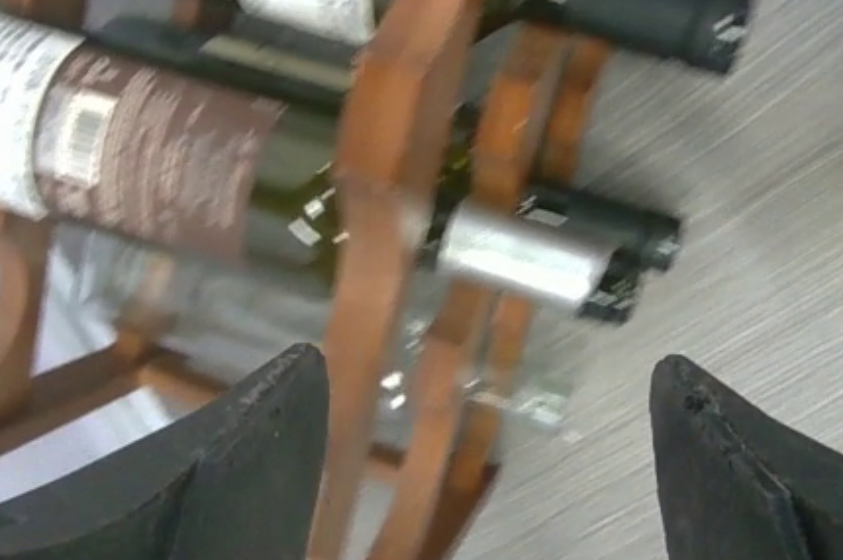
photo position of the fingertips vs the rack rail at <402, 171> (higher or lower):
Lower.
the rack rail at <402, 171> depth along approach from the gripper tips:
5.2 centimeters.
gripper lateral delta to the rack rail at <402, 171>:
Left: 1.9 centimeters.
